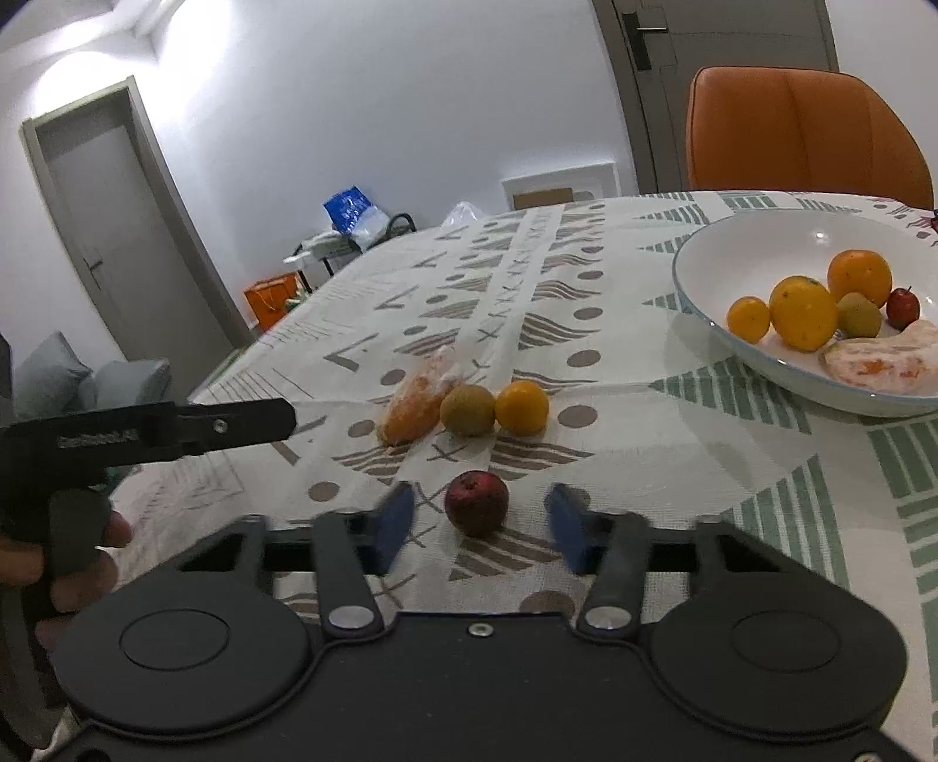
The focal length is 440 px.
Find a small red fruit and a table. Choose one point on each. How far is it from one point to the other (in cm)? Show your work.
Small red fruit: pixel (475, 504), depth ~ 15.8 cm
Table: pixel (675, 469), depth ~ 16.3 cm
Difference across the image ~ 8.1 cm
Depth difference = 16.3 - 15.8 = 0.5 cm
Total distance = sqrt(difference across the image**2 + depth difference**2) = sqrt(8.1**2 + 0.5**2) = 8.1 cm
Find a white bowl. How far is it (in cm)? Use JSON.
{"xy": [698, 264], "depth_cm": 22.6}
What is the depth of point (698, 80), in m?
0.50
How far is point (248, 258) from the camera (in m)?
2.38
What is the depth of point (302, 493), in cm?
21.5
